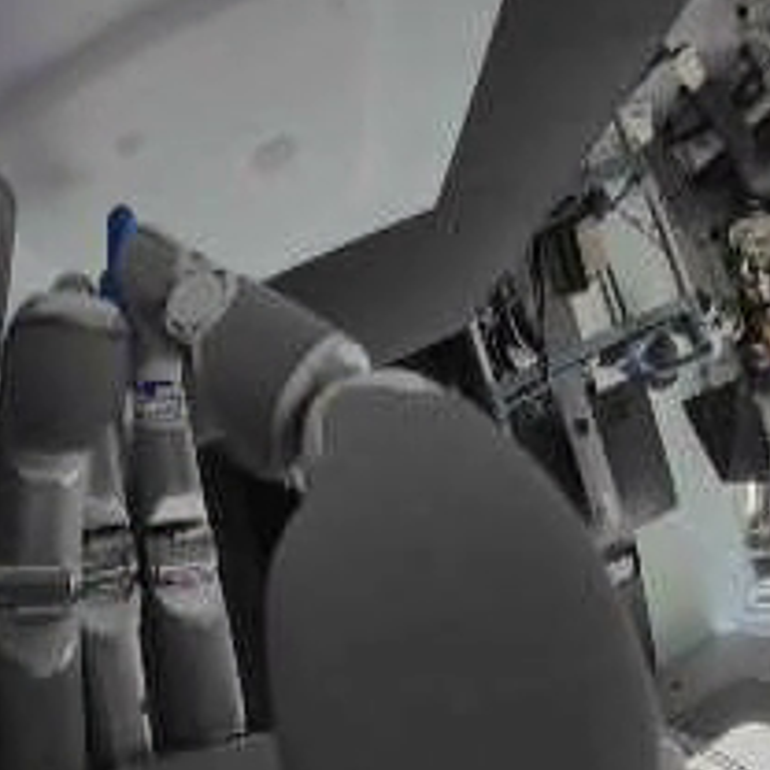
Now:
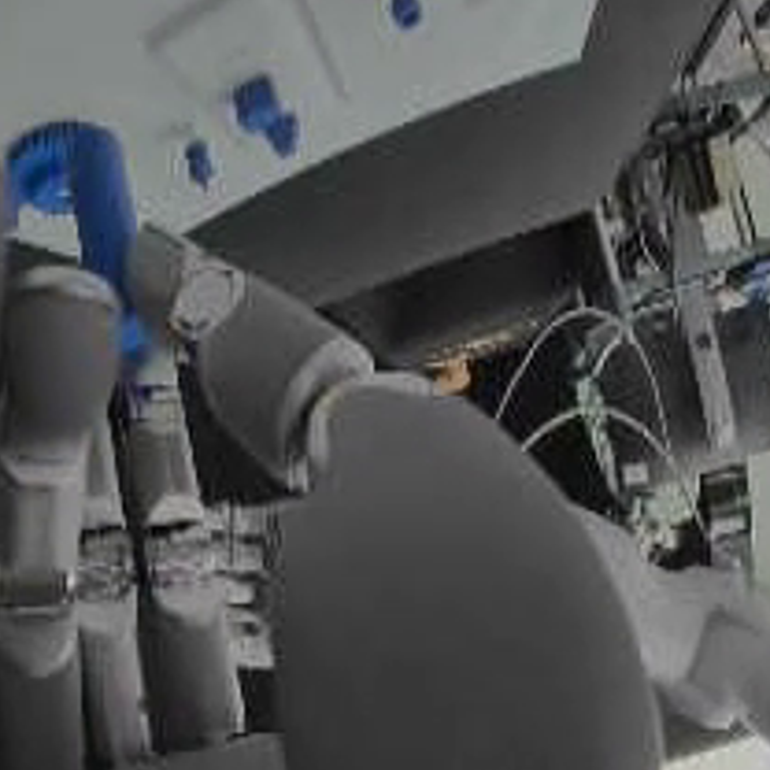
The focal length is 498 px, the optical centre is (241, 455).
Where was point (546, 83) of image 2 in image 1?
[399, 230]
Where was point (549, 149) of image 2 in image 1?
[411, 289]
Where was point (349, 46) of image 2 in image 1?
[98, 231]
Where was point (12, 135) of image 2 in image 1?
out of view
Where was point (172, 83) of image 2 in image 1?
out of view
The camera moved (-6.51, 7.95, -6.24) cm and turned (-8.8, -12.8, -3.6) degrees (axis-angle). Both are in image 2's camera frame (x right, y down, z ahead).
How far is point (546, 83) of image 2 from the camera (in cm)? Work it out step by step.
In image 1: (399, 230)
Lens distortion: too large to triangulate
Estimated depth ≈ 28.2 cm
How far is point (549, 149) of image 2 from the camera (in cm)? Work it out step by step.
In image 1: (411, 289)
Lens distortion: too large to triangulate
Estimated depth ≈ 38.3 cm
